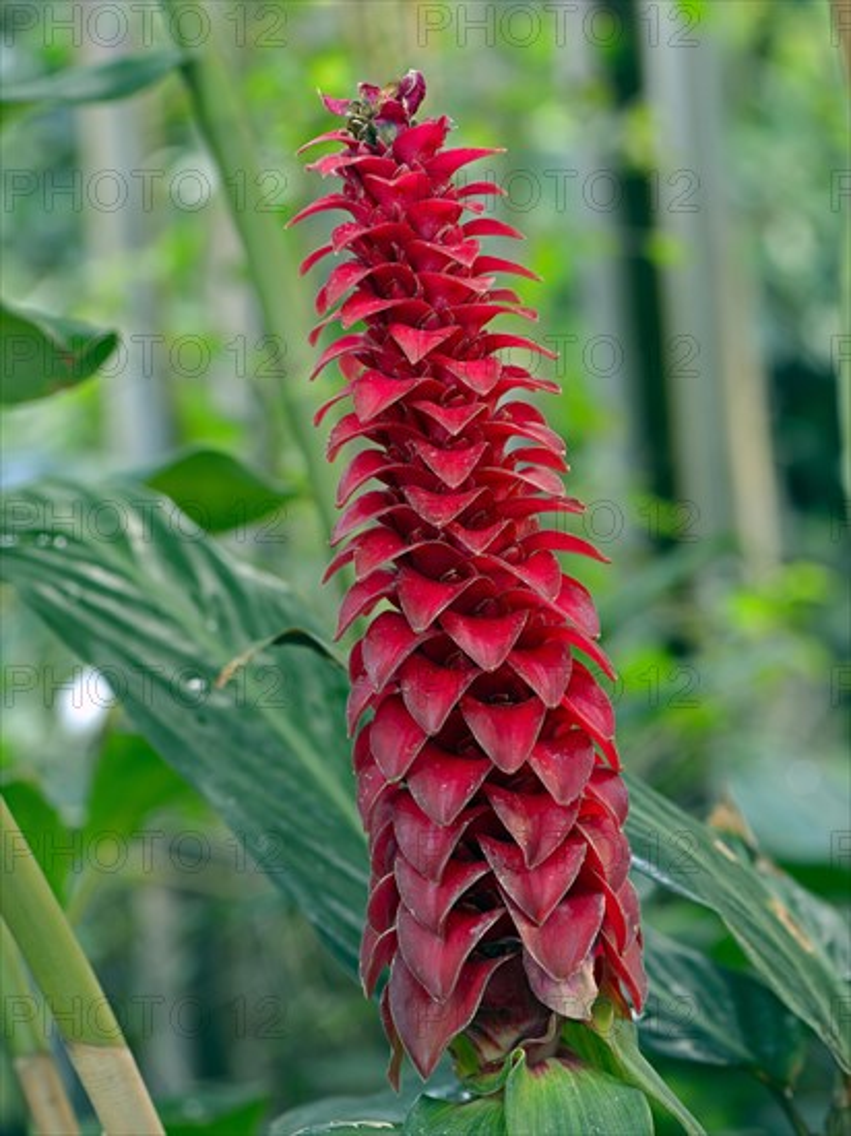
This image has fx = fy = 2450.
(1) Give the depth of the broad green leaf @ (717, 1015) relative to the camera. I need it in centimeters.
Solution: 69.8 cm
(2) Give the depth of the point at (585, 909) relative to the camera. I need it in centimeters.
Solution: 50.6 cm
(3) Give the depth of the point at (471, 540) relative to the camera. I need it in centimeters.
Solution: 50.7 cm
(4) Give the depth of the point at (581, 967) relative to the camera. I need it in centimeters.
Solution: 50.4 cm
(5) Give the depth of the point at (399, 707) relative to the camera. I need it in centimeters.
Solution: 51.2 cm
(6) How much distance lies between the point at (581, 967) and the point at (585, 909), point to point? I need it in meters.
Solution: 0.012 m
